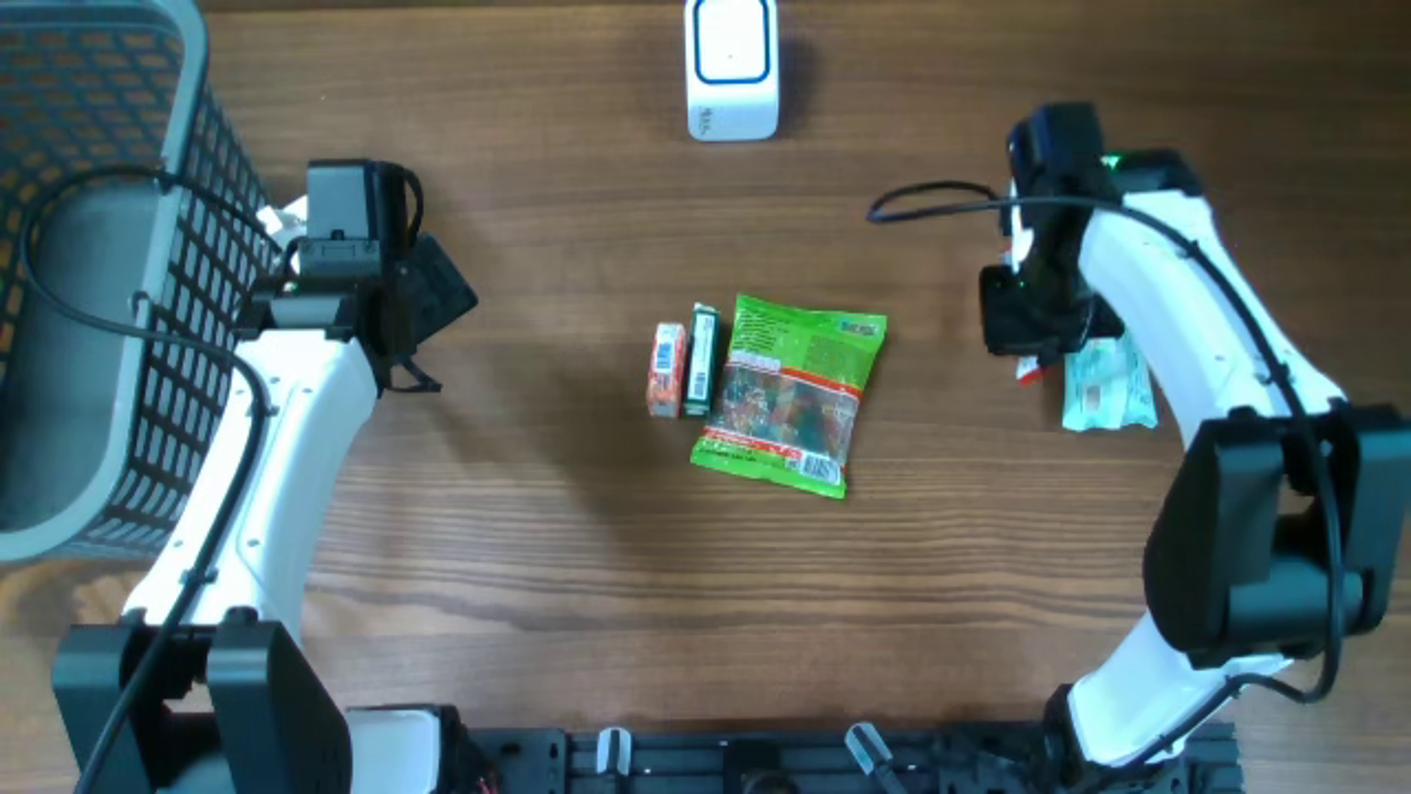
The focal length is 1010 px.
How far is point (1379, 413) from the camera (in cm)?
45.4
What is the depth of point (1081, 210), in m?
0.598
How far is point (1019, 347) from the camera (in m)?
0.779
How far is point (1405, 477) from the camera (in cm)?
44.8
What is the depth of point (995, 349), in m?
0.784
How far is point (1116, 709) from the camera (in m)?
0.626
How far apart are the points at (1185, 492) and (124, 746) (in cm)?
48.1
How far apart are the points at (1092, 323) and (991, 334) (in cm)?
7.6
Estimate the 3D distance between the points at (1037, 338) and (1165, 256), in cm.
22.4
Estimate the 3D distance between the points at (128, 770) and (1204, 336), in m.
0.531
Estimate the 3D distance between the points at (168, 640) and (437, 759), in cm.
29.2
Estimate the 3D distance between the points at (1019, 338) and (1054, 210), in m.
0.173
